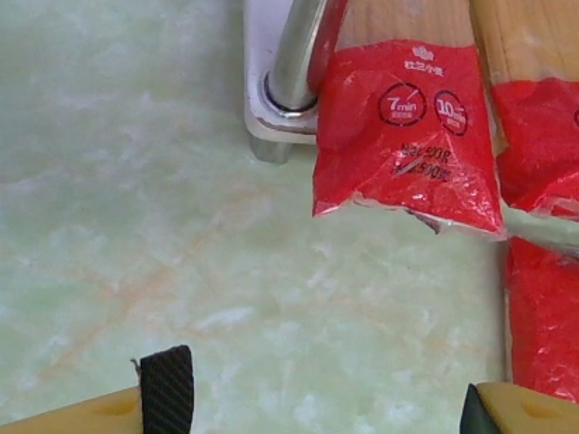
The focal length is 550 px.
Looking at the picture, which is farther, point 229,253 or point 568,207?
point 229,253

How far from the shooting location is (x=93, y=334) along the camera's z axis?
27.4cm

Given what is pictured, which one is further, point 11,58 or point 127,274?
point 11,58

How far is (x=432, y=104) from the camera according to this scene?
22.2cm

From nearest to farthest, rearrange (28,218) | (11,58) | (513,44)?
(513,44), (28,218), (11,58)

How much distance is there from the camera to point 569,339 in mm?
279

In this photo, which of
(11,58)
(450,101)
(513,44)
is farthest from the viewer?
(11,58)

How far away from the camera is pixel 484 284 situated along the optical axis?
320mm

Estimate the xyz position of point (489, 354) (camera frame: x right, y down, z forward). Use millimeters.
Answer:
(114, 78, 308)

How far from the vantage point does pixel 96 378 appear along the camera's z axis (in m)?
0.268

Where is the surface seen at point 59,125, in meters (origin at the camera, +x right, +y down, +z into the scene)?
(-0.123, -0.049, 0.301)

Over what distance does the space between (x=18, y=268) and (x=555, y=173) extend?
0.255 m

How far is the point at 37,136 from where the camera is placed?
297mm

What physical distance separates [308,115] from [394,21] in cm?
5.7

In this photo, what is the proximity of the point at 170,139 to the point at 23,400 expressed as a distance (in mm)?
147

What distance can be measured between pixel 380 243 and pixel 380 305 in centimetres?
3.5

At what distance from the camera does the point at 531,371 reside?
28.1 centimetres

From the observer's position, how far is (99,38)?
32.1cm

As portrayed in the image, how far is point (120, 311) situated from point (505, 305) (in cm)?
21.4

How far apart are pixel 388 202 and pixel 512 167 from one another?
71 mm

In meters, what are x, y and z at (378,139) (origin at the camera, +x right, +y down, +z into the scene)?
(0.036, -0.031, 0.220)

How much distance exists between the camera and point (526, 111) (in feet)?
0.826

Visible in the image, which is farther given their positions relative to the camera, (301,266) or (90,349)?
(301,266)
